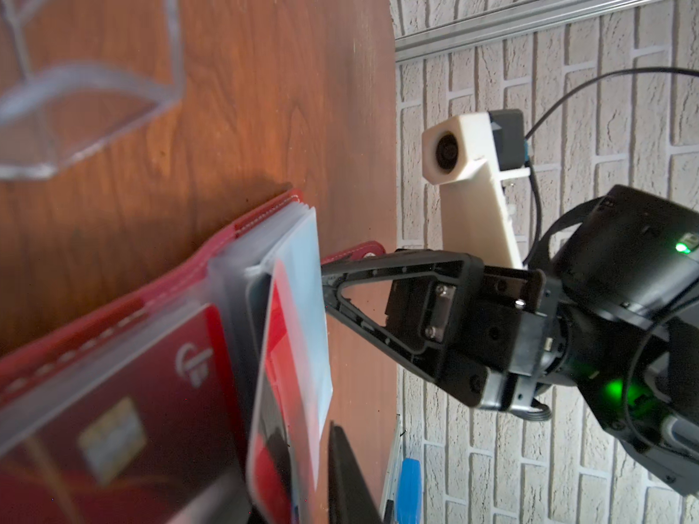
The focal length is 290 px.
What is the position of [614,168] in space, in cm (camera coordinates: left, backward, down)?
(-45.1, -57.1, -14.9)

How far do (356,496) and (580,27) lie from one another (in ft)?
2.55

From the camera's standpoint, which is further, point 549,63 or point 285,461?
point 549,63

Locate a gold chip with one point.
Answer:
(130,408)

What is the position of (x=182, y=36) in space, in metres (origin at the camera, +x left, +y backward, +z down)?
(0.045, -0.076, -0.057)

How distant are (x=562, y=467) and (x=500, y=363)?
670mm

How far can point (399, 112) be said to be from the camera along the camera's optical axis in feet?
2.15

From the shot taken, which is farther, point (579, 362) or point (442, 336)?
point (579, 362)

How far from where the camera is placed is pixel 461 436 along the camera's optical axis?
2.170ft

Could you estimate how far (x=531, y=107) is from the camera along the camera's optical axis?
0.60 m

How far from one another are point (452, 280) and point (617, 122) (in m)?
0.62

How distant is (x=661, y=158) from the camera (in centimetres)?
55.5

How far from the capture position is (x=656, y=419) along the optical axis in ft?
0.63

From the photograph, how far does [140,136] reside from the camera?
0.206ft

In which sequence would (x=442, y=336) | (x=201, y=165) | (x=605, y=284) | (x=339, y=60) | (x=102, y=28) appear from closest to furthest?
(x=102, y=28), (x=201, y=165), (x=442, y=336), (x=605, y=284), (x=339, y=60)

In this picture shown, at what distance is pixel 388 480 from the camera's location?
1.602ft

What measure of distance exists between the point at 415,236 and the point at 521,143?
479 millimetres

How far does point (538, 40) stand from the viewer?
0.59 m
